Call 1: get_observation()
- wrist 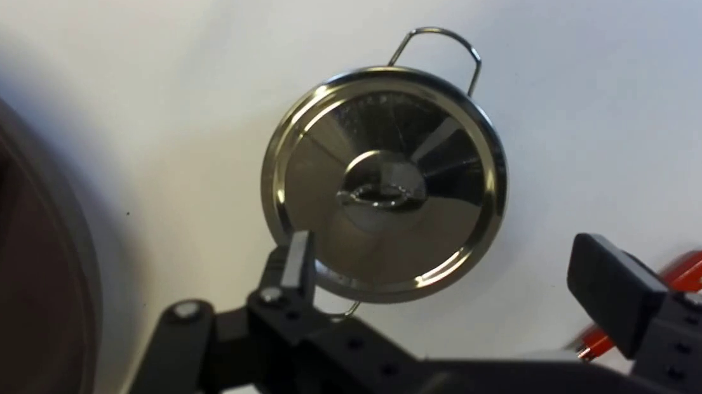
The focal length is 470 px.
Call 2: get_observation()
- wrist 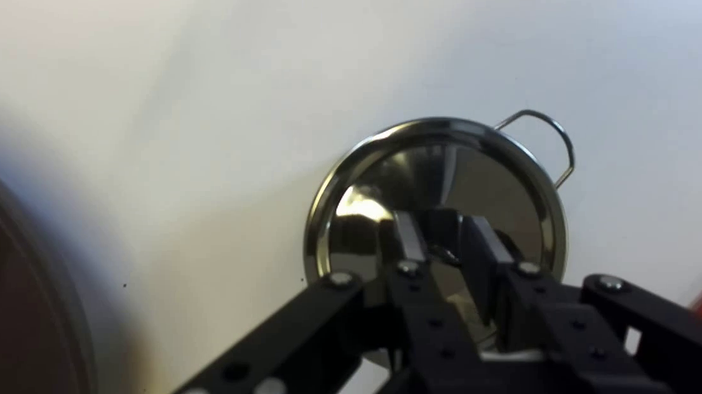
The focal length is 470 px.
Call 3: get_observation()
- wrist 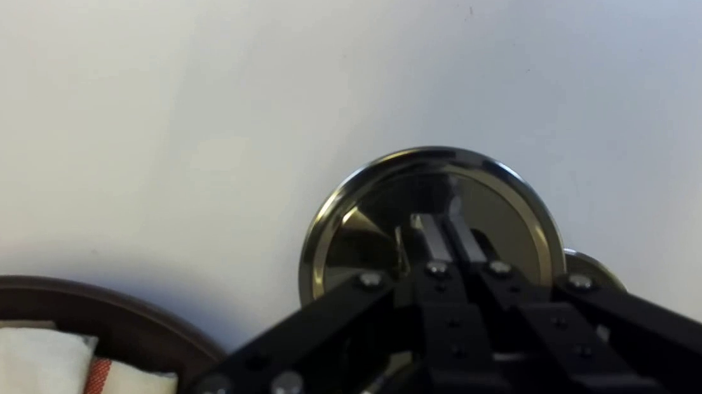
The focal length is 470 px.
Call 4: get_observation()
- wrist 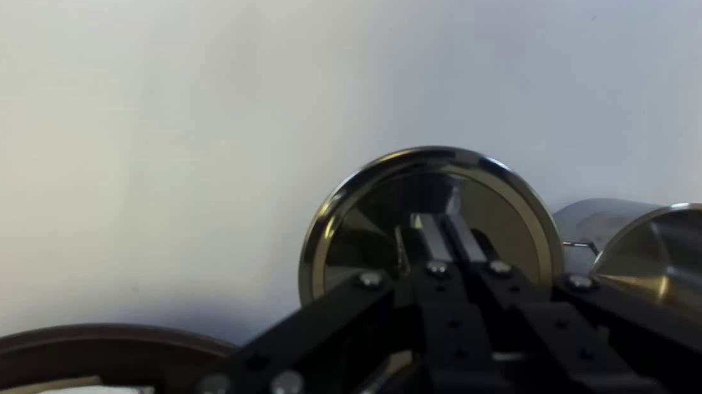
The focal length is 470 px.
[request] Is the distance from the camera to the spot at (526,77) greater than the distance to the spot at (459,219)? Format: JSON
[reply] {"estimate": true}
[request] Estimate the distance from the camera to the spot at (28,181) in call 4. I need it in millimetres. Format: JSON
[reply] {"estimate_mm": 255}
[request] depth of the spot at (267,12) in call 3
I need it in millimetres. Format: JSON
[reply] {"estimate_mm": 282}
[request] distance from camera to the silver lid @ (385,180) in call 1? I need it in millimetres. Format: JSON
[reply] {"estimate_mm": 195}
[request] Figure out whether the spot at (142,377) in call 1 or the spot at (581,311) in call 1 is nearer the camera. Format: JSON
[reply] {"estimate": "spot at (142,377) in call 1"}
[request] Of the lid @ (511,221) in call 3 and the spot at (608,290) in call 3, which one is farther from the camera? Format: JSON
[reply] {"estimate": "lid @ (511,221) in call 3"}
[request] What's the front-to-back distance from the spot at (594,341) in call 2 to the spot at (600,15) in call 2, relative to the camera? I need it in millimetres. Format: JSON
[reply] {"estimate_mm": 139}
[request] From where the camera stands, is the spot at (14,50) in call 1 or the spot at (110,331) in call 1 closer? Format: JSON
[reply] {"estimate": "spot at (14,50) in call 1"}
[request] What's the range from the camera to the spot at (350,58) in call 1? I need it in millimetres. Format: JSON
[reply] {"estimate_mm": 242}
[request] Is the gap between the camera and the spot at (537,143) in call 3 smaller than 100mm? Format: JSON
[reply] {"estimate": false}
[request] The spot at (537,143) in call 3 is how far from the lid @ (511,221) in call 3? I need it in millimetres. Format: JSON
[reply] {"estimate_mm": 117}
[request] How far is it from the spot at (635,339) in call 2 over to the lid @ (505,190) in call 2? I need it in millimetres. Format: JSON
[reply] {"estimate_mm": 115}
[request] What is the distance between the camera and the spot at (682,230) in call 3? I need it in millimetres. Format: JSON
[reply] {"estimate_mm": 302}
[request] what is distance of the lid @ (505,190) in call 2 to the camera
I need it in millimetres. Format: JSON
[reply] {"estimate_mm": 197}
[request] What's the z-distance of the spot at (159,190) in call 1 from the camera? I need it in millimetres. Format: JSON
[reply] {"estimate_mm": 267}
